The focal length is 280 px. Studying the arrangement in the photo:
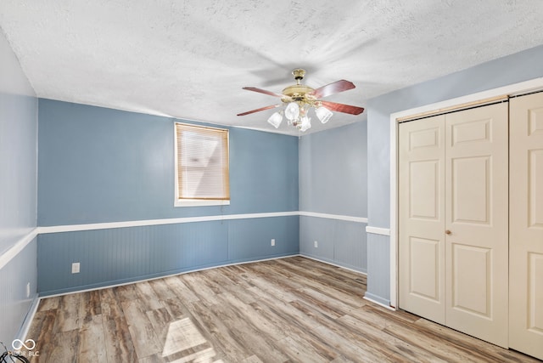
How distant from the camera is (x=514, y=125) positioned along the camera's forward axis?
2.30 metres

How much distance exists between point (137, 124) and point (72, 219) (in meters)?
1.55

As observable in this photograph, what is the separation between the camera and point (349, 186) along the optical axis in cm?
474

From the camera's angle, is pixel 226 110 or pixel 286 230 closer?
pixel 226 110

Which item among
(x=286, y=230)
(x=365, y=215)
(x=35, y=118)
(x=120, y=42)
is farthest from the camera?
(x=286, y=230)

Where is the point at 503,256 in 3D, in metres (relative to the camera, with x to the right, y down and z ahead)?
(1.99, 0.64, 2.37)

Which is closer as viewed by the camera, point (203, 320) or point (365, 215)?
point (203, 320)

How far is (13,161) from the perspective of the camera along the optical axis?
227 centimetres

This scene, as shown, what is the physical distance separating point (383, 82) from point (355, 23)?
1.22 m

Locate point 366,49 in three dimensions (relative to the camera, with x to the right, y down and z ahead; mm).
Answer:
(759, -1046, 2197)

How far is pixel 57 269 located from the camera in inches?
137

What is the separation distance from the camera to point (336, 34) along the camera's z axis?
1978mm

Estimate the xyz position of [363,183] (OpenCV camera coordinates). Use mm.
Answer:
(1500, 28, 4504)

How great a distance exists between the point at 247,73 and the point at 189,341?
2525 mm

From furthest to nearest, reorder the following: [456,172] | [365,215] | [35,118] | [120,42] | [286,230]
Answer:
[286,230] > [365,215] > [35,118] > [456,172] > [120,42]

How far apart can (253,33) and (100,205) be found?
10.5ft

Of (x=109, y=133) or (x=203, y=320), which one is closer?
(x=203, y=320)

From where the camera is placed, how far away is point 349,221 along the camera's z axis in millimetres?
4707

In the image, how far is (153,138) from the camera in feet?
13.9

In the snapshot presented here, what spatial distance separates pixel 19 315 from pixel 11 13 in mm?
2413

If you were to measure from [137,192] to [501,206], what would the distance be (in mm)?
4309

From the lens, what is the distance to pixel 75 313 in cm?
301

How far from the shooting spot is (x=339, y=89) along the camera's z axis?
217 cm
